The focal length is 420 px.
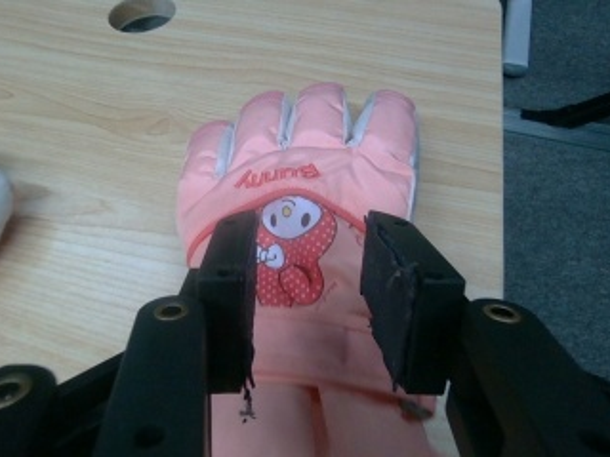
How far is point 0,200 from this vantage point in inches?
6.83

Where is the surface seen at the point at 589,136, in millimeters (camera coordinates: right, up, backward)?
(690, 225, -1065)

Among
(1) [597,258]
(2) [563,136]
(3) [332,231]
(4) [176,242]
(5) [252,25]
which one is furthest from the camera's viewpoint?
(2) [563,136]

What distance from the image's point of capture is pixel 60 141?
226mm

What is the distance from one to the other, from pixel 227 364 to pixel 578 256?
995 millimetres

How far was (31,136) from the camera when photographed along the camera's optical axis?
0.23m

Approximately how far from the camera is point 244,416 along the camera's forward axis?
11.0 cm

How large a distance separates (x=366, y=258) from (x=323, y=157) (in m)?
0.07

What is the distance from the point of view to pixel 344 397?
0.11 m

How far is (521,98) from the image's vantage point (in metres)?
1.12

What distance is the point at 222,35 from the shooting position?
0.28m

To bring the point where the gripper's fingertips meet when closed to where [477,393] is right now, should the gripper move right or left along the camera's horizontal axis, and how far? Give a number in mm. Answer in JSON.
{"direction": "right", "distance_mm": 29}

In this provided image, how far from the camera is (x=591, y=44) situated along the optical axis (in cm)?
125.3

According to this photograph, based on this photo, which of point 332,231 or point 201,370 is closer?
point 201,370

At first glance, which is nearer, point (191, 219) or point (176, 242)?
point (191, 219)

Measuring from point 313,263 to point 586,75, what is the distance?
1351mm

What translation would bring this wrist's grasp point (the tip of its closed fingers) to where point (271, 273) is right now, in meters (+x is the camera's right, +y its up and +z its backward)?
(-0.011, -0.009, -0.033)

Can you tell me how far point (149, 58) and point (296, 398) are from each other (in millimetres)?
244

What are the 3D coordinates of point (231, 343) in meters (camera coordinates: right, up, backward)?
(-0.014, -0.022, -0.076)

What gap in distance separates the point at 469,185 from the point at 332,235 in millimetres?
106

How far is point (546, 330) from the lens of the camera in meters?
0.07

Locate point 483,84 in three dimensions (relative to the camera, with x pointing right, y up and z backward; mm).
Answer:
(106, 86, -256)

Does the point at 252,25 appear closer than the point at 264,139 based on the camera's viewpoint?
No

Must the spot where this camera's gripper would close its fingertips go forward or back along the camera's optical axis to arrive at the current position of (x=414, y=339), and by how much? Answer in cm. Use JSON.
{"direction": "back", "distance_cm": 3.5}

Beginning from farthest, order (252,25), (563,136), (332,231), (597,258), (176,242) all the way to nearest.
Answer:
(563,136) > (597,258) > (252,25) > (176,242) > (332,231)

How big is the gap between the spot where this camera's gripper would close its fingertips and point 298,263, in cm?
3.2

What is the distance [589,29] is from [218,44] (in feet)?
4.71
